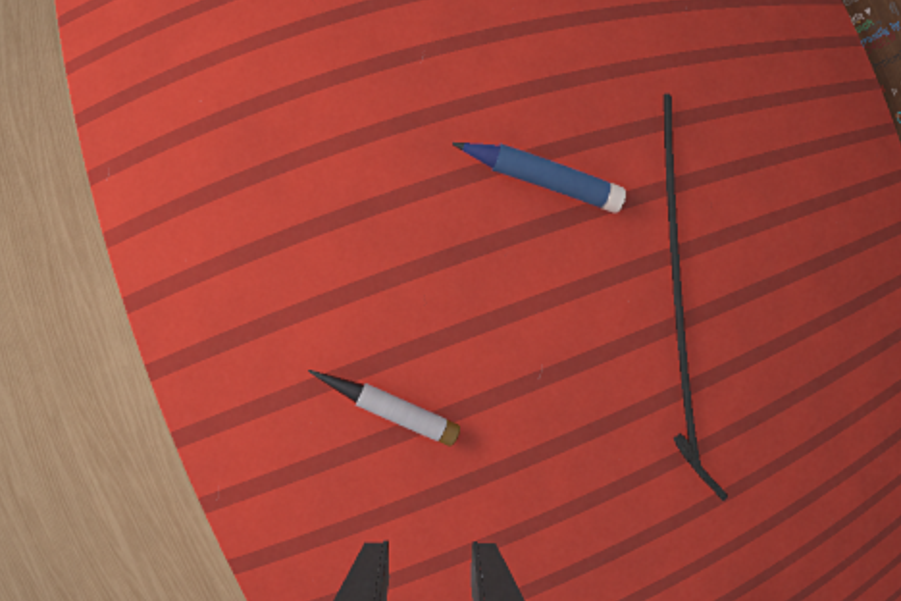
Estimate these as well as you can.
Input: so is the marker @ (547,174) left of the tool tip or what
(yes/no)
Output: No
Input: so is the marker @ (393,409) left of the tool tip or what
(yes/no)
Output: Yes
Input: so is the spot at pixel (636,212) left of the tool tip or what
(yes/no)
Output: No
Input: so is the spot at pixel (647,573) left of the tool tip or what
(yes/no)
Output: No
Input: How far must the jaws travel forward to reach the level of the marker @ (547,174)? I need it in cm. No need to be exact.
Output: Around 23 centimeters
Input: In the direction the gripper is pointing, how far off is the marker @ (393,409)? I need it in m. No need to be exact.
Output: Around 0.20 meters
